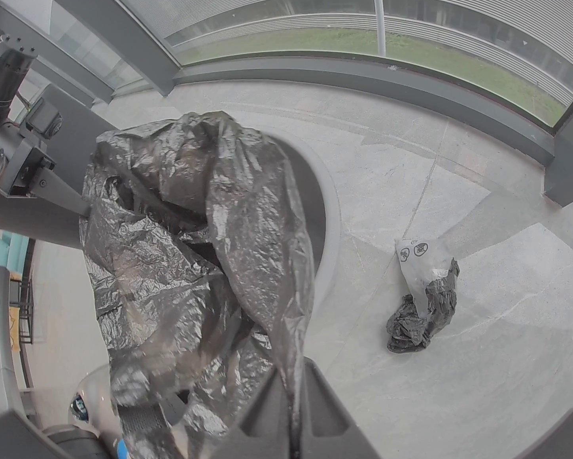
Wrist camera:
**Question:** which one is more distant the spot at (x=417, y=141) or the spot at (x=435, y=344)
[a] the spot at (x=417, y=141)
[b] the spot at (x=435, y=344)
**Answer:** a

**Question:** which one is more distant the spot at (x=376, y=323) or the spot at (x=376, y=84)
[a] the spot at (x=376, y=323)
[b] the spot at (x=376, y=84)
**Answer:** b

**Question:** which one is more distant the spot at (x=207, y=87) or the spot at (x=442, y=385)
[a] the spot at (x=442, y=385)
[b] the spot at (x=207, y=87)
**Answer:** b

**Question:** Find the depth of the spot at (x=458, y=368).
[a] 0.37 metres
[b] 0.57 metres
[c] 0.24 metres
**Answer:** c

